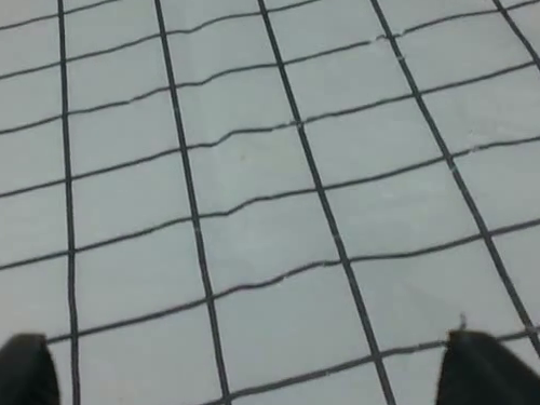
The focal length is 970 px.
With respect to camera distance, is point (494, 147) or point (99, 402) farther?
point (494, 147)

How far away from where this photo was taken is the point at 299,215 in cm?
35.2

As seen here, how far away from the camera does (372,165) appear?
1.194ft

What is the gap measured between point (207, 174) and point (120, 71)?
0.084 meters

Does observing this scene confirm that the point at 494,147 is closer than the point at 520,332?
No

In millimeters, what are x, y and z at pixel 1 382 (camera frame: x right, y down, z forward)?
(-27, 18, 100)

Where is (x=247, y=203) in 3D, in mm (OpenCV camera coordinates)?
(-8, 0, 360)

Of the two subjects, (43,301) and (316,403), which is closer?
(316,403)

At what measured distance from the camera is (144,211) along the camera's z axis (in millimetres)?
365

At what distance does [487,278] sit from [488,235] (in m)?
0.018

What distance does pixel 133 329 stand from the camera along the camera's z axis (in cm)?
32.7

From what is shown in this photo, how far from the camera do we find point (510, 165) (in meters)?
0.353

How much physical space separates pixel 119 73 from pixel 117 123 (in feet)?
0.110

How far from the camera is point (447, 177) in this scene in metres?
0.354

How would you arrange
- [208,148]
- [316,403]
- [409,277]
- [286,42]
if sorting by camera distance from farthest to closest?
[286,42] > [208,148] > [409,277] > [316,403]

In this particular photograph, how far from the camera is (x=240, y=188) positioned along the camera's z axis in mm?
366

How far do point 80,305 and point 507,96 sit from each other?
0.588 ft

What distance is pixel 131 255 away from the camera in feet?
1.153

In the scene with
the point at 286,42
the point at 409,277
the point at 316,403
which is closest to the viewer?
the point at 316,403

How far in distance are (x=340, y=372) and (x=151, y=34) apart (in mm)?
205

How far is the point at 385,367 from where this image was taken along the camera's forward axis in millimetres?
303

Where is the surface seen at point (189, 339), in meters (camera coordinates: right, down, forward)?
(-0.026, 0.045, 0.321)

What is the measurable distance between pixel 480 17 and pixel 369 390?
18.8 centimetres
